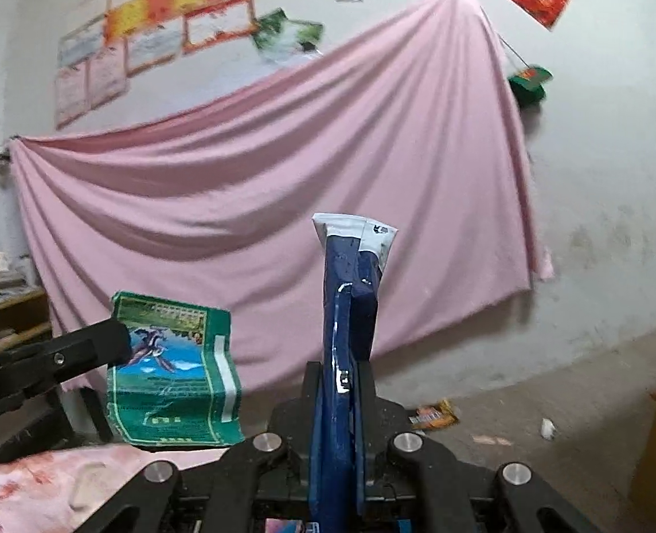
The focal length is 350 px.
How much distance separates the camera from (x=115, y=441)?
3.990 feet

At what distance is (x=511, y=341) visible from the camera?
45.14 inches

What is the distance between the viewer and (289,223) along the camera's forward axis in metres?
1.070

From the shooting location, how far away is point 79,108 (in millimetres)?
1066

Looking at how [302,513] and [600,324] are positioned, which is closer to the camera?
[302,513]

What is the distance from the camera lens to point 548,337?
1.142 metres

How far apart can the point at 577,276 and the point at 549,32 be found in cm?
101.4

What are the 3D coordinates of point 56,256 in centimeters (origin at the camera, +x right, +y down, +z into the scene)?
(-101.2, -5.3, 102.4)

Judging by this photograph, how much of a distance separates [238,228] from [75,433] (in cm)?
133.9

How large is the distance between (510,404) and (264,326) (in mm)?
886

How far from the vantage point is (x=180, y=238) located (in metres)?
1.060

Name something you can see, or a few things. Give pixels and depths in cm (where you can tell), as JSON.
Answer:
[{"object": "green snack wrapper", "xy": [174, 379]}, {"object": "dark blue wrapper", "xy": [350, 322], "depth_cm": 11.6}]

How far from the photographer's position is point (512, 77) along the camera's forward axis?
0.951 m

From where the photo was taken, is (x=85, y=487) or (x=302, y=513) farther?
(x=85, y=487)

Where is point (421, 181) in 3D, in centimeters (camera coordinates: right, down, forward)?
(28.4, -26.0, 102.6)

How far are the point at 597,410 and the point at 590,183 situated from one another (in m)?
0.839

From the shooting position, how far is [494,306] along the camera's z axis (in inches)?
44.45
